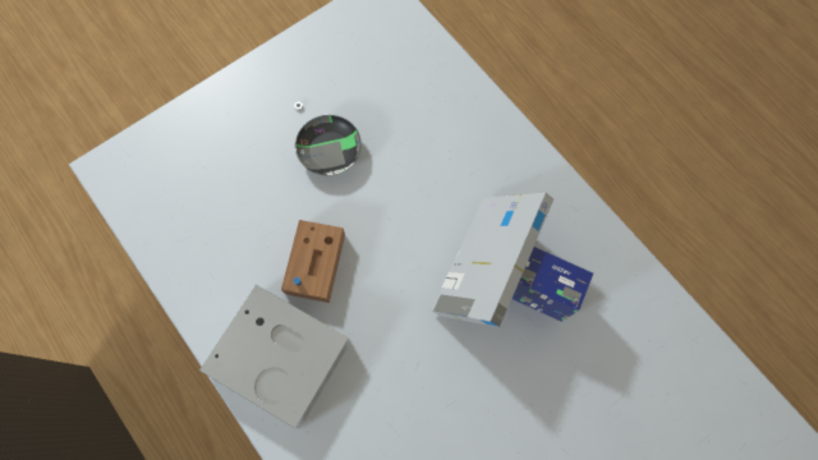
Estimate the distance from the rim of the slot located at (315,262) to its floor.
approx. 0.6 centimetres

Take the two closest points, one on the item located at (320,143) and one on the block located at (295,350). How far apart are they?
approx. 15.5 centimetres

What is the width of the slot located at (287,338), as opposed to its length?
approx. 2.1 centimetres

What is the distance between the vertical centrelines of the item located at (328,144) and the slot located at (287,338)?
approx. 24.6 centimetres

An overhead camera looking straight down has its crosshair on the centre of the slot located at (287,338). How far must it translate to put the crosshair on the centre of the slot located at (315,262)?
approx. 9.2 centimetres

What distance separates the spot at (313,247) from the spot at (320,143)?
approx. 14.7 centimetres

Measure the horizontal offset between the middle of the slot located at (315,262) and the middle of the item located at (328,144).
approx. 15.5 centimetres

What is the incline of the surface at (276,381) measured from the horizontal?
approx. 0 degrees

